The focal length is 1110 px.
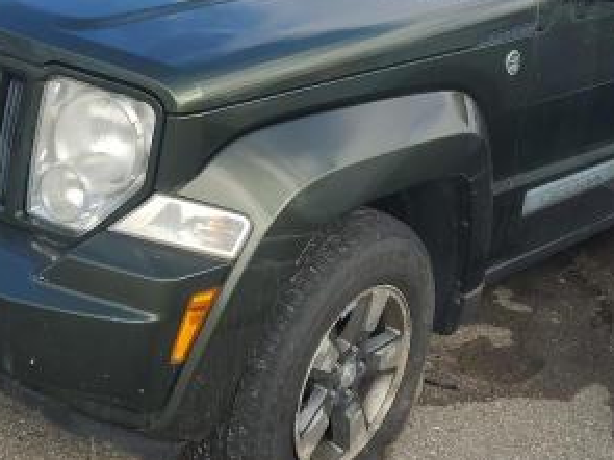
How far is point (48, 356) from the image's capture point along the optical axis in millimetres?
2328

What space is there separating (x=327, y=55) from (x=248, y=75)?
0.79 feet

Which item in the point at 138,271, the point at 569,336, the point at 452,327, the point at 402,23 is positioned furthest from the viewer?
the point at 569,336

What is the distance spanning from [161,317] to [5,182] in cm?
49

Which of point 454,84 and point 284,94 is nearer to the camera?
point 284,94

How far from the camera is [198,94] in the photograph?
2.27 meters

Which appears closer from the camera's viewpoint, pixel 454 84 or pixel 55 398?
pixel 55 398

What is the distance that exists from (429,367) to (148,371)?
1.55m

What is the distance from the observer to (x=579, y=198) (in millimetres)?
3655

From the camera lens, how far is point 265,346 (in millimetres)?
2527

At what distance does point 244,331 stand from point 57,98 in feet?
2.11

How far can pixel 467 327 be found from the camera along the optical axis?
13.1ft

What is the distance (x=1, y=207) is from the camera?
2.45 m

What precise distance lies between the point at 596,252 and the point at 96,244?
3.03 m

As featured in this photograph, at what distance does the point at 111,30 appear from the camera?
240cm

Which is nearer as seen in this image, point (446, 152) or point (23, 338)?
point (23, 338)

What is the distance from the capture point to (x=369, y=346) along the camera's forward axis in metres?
2.92

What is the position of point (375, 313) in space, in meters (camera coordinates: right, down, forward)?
(0.18, 0.21, 2.88)

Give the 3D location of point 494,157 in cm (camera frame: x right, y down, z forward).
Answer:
(53, -21, 313)

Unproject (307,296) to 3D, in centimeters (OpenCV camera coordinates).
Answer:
(0, 15, 255)

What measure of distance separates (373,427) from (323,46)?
1072mm

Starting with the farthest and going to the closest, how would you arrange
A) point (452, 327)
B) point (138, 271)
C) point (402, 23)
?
point (452, 327), point (402, 23), point (138, 271)

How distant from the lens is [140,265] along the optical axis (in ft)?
7.45
